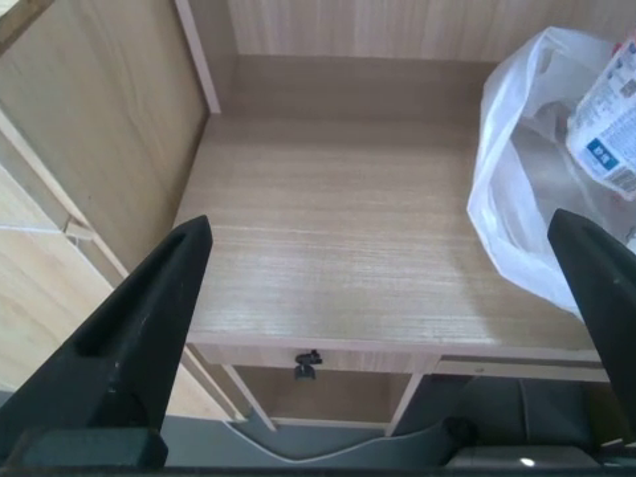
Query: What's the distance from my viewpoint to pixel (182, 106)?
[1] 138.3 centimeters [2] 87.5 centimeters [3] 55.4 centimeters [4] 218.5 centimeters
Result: 3
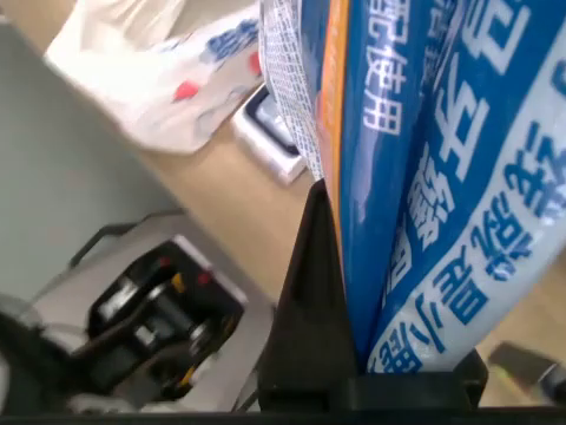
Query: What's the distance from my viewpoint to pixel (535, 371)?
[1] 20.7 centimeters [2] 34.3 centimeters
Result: 2
